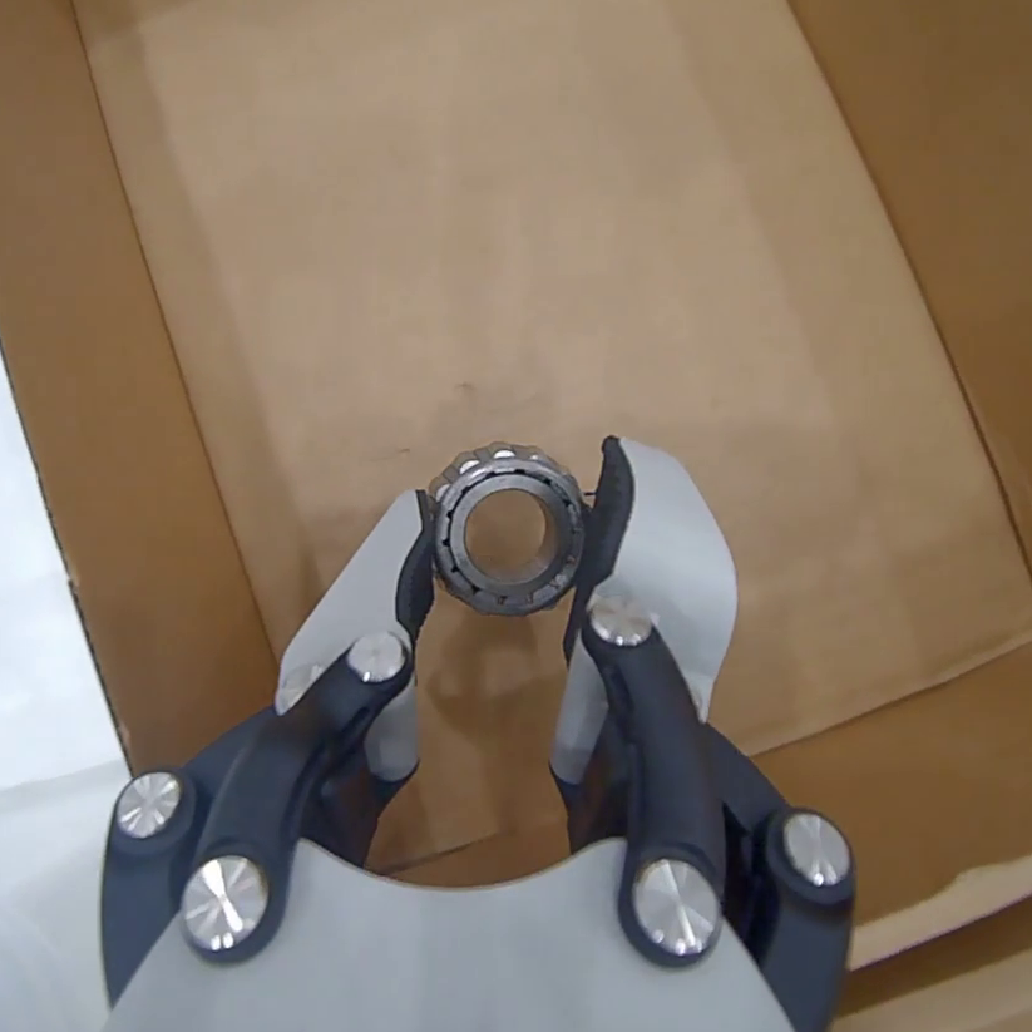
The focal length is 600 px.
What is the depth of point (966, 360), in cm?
14.3
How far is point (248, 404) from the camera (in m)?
0.169
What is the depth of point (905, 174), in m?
0.142
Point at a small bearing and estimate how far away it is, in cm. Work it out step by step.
Position in the image: (500, 468)
Edges: (507, 444), (507, 615)
Size in the image = 615 − 444 = 171 px
Real size ≈ 3.5 cm
Distance from the camera = focal length × real size / size in the image = 600 × 3.5 / 171 = 12.3 cm
